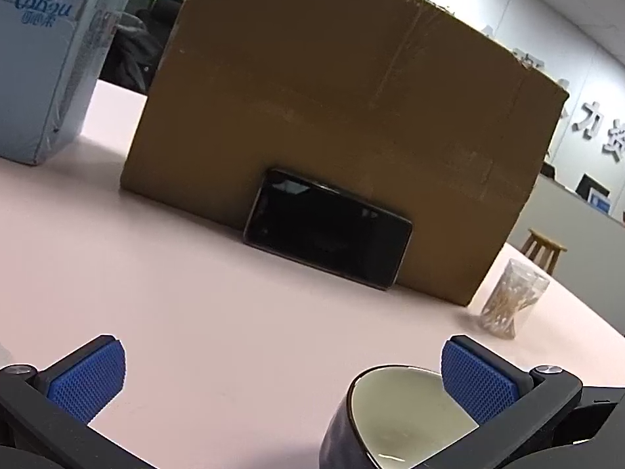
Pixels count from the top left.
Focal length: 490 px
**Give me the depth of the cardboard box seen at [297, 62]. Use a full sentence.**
The distance from the camera to the cardboard box seen at [297, 62] comes out to 44.8 centimetres.

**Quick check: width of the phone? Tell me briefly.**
The width of the phone is 8.0 centimetres.

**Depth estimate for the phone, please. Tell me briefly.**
The phone is at a depth of 48.3 centimetres.

